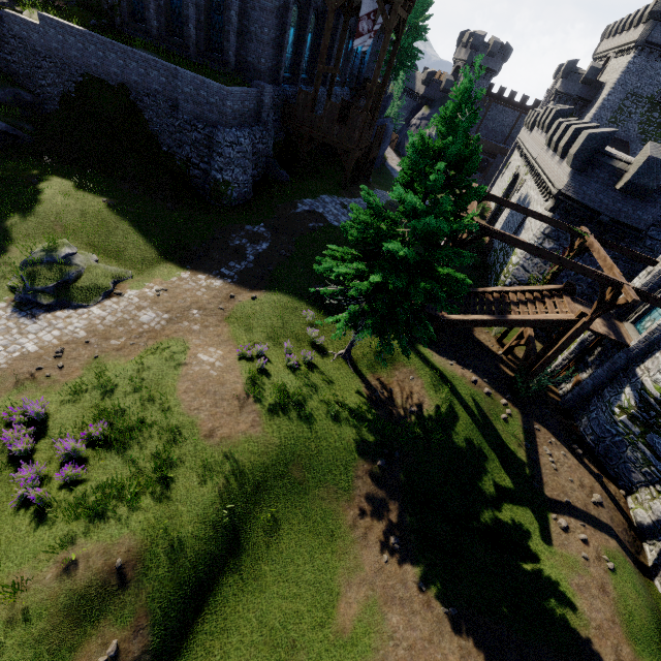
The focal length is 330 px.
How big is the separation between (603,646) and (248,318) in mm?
16960

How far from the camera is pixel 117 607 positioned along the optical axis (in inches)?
291

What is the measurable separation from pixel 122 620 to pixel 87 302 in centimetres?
1242

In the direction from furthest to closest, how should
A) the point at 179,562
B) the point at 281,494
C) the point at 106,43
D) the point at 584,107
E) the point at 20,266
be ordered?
the point at 584,107, the point at 106,43, the point at 20,266, the point at 281,494, the point at 179,562

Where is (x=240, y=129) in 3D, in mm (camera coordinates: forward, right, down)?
(20234, -5533, -12299)

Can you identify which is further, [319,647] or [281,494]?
[281,494]

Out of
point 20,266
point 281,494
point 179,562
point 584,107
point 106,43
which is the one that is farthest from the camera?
point 584,107

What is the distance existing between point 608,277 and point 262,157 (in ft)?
69.1

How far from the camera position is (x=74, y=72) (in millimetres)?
21156

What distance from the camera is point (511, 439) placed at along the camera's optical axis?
571 inches

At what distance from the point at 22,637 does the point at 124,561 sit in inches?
74.2

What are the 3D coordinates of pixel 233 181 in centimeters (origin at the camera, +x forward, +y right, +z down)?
(2059, -602, -930)

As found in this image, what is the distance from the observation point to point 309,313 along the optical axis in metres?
16.5

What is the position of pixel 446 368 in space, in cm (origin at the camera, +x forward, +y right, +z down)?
(1619, 569, 185)

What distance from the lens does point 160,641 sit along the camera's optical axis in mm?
7539

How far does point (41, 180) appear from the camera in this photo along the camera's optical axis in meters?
19.8

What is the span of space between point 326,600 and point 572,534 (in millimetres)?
9315

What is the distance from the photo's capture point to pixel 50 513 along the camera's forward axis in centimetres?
816

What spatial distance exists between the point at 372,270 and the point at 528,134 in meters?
41.4

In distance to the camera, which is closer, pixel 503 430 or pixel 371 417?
pixel 371 417

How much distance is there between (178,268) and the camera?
17984mm

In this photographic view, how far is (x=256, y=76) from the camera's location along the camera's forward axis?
21.8 metres

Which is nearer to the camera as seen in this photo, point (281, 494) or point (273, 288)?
point (281, 494)
